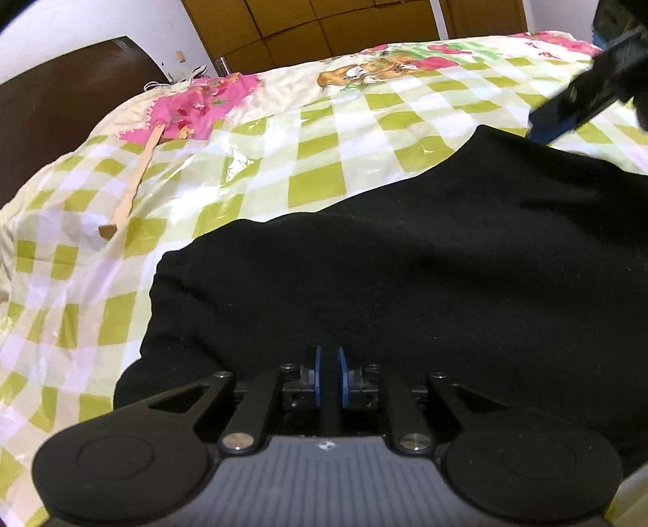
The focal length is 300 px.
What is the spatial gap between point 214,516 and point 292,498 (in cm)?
1.5

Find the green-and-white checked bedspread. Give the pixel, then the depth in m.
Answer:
(316, 154), 0.342 m

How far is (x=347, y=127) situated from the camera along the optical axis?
376 mm

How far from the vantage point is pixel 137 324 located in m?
0.252

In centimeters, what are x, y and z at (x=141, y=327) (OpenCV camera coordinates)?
(-17.6, 4.6, 24.8)

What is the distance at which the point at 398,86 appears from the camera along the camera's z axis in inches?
17.72

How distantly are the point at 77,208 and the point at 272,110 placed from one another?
17.27 inches

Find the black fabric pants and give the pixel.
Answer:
[404, 276]

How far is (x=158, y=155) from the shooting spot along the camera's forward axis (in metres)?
0.522

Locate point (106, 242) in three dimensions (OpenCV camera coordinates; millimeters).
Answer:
(-323, -54, 358)

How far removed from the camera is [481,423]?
62 millimetres

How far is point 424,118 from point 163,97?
732mm

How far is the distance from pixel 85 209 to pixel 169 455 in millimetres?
505

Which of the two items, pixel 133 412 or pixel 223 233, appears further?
pixel 223 233

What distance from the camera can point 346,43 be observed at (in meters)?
1.691

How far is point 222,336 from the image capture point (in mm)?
178

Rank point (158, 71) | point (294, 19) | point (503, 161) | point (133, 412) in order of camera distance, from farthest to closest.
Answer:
point (294, 19), point (158, 71), point (503, 161), point (133, 412)

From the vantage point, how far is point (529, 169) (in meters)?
0.183

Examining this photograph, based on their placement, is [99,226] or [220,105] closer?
[99,226]
